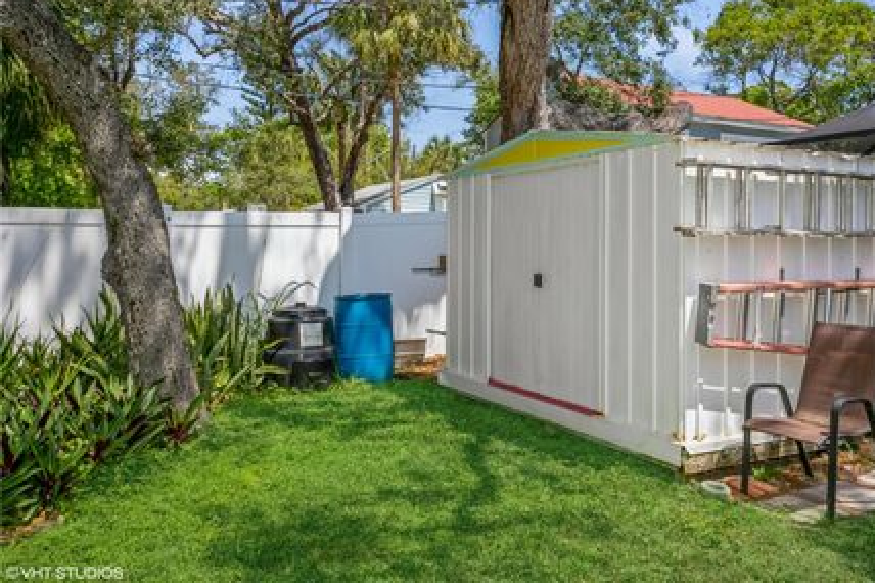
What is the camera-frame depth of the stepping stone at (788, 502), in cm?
430.1
